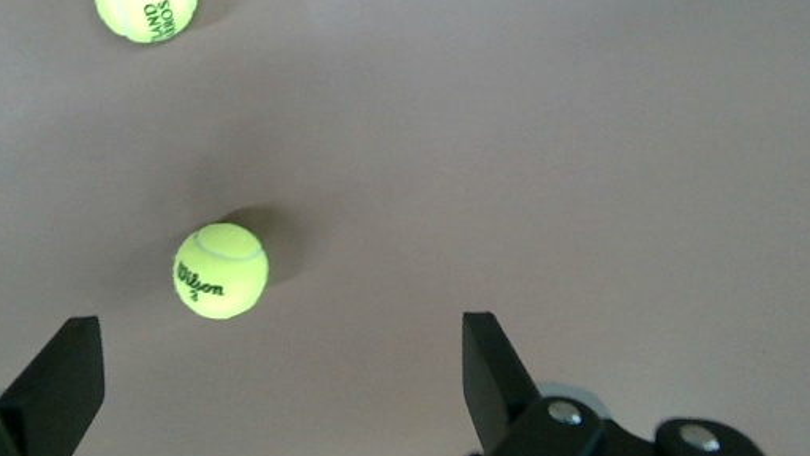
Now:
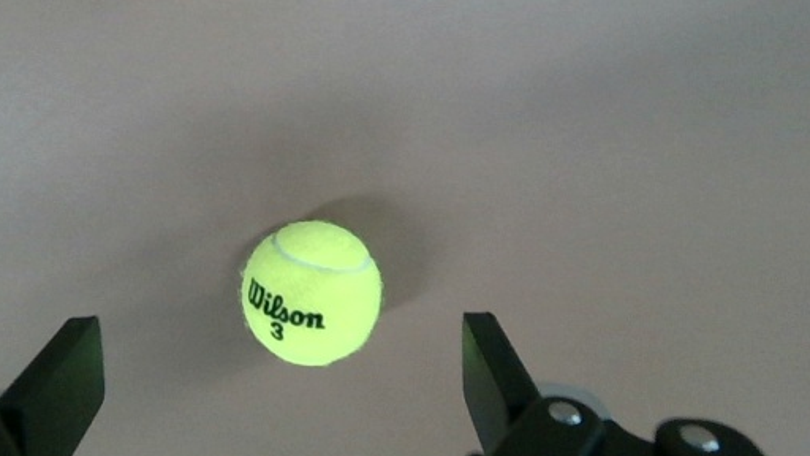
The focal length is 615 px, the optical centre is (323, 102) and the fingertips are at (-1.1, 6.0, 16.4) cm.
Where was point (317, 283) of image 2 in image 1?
[221, 266]
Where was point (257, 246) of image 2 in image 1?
[186, 238]
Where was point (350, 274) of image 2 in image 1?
[244, 261]
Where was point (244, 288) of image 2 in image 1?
[175, 267]
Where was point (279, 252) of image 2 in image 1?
[198, 245]
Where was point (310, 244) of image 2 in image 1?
[219, 240]
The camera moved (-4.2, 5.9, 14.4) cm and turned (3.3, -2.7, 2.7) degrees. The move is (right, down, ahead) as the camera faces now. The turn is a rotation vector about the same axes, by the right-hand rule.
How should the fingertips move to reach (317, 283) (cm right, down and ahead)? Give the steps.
Match in image 1: (221, 266)
Lens distortion: small
Corrected for the turn = (221, 266) rotated by (-3.3, 2.7, -2.7) degrees = (258, 307)
Shift in x = 258 − 317 = -59 px
Pixels from centre = 258 − 323 = -65 px
Depth = (focal length × move right − pixels from centre × move ahead) / shift = (615 × (-4.2) − (-65) × 14.4) / (-59) = (-2583 − (-936)) / (-59) = -1647 / (-59) = 27.9 cm
Right of the camera = (x − centre x) × depth / focal length = (317 − 323) × 27.9 / 615 = -0.3 cm
Down from the camera = (y − centre y) × depth / focal length = (283 − 102) × 27.9 / 615 = 8.2 cm
From the fingertips = (right, down, depth) − fingertips = (-0.3, 8.2, 27.9) − (-1.1, 6.0, 16.4) = (0.8, 2.2, 11.5) cm
Would the fingertips close on that exact spot? no
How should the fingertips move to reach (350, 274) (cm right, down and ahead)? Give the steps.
Match in image 1: (244, 261)
Lens distortion: small
Corrected for the turn = (244, 261) rotated by (-3.3, 2.7, -2.7) degrees = (281, 301)
Shift in x = 281 − 350 = -69 px
Pixels from centre = 281 − 323 = -42 px
Depth = (focal length × move right − pixels from centre × move ahead) / shift = (615 × (-4.2) − (-42) × 14.4) / (-69) = (-2583 − (-604.8)) / (-69) = -1978.2 / (-69) = 28.7 cm
Right of the camera = (x − centre x) × depth / focal length = (350 − 323) × 28.7 / 615 = 1.3 cm
Down from the camera = (y − centre y) × depth / focal length = (274 − 102) × 28.7 / 615 = 8.0 cm
From the fingertips = (right, down, depth) − fingertips = (1.3, 8.0, 28.7) − (-1.1, 6.0, 16.4) = (2.4, 2.0, 12.3) cm
Would the fingertips close on that exact spot? no
